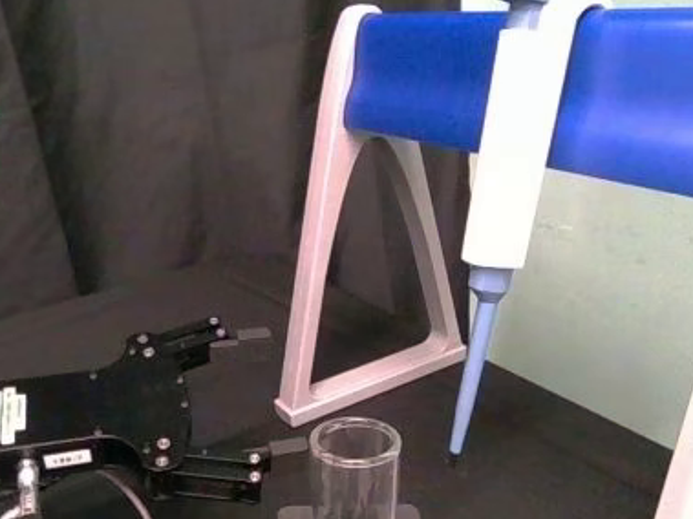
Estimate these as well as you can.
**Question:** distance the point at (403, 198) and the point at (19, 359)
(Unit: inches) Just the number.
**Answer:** 14.8

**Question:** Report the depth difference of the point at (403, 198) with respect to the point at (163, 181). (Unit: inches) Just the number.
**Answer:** -10.0

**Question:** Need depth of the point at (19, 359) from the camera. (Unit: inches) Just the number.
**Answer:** 24.7

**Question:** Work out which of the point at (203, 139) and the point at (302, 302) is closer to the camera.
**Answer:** point at (302, 302)

